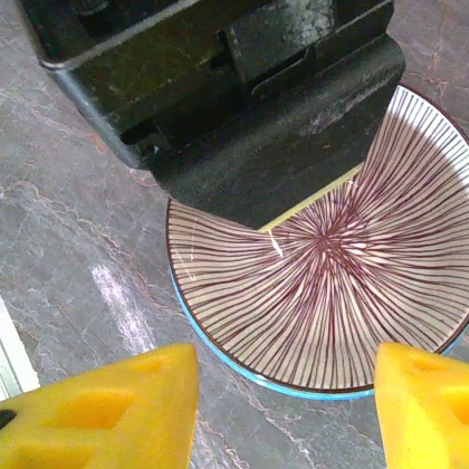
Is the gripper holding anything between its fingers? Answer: No, it doesn't appear to be holding anything
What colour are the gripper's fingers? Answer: Yellow
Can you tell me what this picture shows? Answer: A round dish with dark lines radiating from its centre sits on a grey, veined surface, with a black object overlapping its upper left edge and two yellow gripper fingers at the bottom.
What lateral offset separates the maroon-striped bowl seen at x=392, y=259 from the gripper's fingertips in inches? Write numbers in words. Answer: Right two inches.
